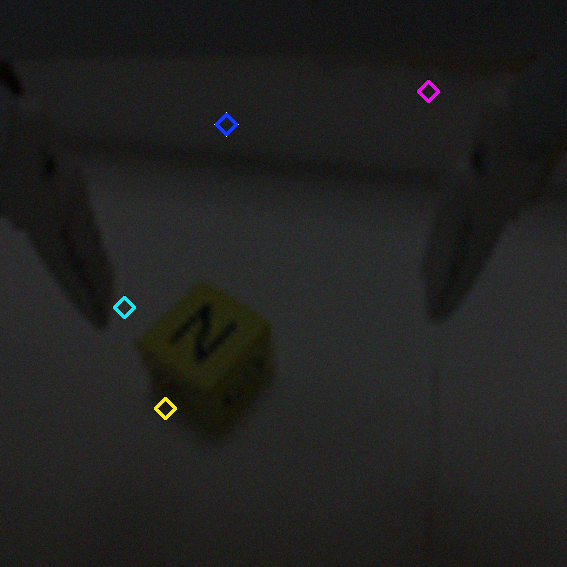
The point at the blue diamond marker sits 32.8 cm from the camera.
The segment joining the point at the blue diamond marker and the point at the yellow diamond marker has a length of 13.5 cm.
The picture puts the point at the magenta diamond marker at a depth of 29.6 cm.
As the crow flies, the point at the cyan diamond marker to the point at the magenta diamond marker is 15.5 cm.
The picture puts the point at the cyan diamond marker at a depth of 29.6 cm.
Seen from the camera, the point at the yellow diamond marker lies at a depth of 27.1 cm.
